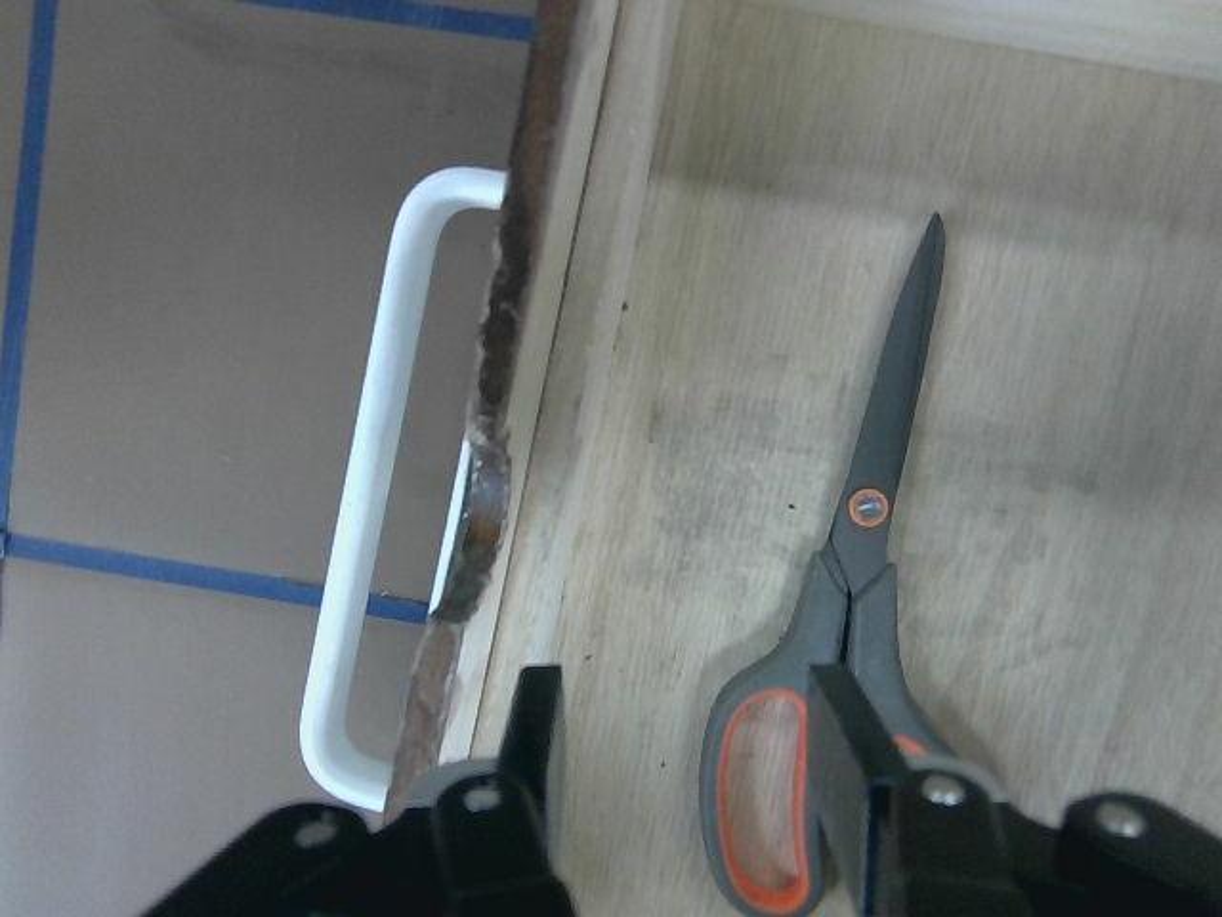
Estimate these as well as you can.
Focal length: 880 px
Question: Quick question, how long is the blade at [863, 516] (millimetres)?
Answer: ~93 millimetres

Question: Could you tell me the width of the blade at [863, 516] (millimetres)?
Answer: ~13 millimetres

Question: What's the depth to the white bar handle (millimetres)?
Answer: ~227 millimetres

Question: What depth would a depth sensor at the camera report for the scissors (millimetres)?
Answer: ~240 millimetres

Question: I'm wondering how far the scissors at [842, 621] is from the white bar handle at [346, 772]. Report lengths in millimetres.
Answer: ~136 millimetres

